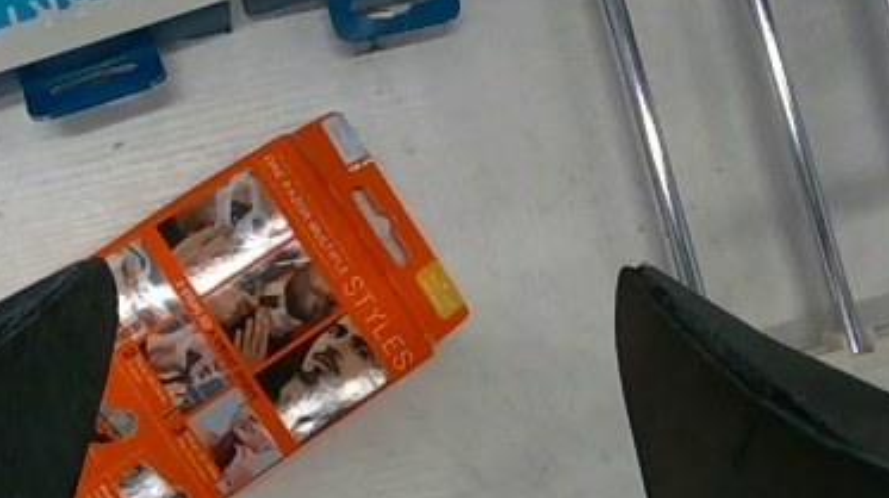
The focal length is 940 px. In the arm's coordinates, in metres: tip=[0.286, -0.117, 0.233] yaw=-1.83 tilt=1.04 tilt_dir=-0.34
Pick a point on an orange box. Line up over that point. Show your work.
Orange box: pixel (287, 291)
Going straight down, the gripper lands at: (322, 300)
Offset right in the picture ≈ -0.012 m
Offset up in the picture ≈ 0.003 m
Picture right, in the arm's axes = (cos(yaw), sin(yaw)) = (cos(-1.83), sin(-1.83)) = (-0.256, -0.967)
Picture up, in the arm's axes = (-sin(yaw), cos(yaw)) = (0.967, -0.256)
Move = offset right · picture right + offset up · picture up = -0.012 · (-0.256, -0.967) + 0.003 · (0.967, -0.256) = (0.006, 0.011) m
New position = tip + move = (0.286, -0.117) + (0.006, 0.011) = (0.292, -0.106) m
Distance to move = √(0.006² + 0.011²) = 0.013 m
Lined up before the move (within 0.02 m)? 0.013 < 0.02, so yes
